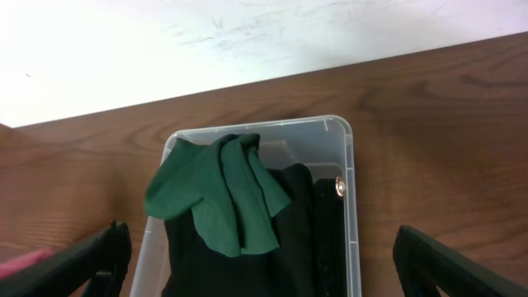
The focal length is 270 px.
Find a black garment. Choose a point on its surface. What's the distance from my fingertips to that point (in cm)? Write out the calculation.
Where the fingertips would meet: at (261, 245), depth ≈ 9.5 cm
Black garment: at (328, 210), depth ≈ 31.4 cm
Ahead = object depth − fingertip depth = 31.4 − 9.5 = 21.9 cm
Right of the fingertips ≈ 7.9 cm
Down from the fingertips ≈ 4.0 cm
Total distance = √(ahead² + right² + down²) = √(21.9² + 7.9² + 4.0²) = 23.6 cm
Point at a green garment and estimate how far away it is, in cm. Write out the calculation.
Position in the image: (213, 178)
Opposite edges: (202, 237), (258, 134)
Size in pixels = √((258 − 202)² + (237 − 134)²) = 117 px
True size ≈ 14.8 cm
Depth = focal length × true size / size in pixels = 270 × 14.8 / 117 = 34.2 cm
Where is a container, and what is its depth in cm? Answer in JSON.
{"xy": [308, 140], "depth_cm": 40.4}
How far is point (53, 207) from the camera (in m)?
0.639
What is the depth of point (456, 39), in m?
0.451
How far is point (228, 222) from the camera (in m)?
0.301
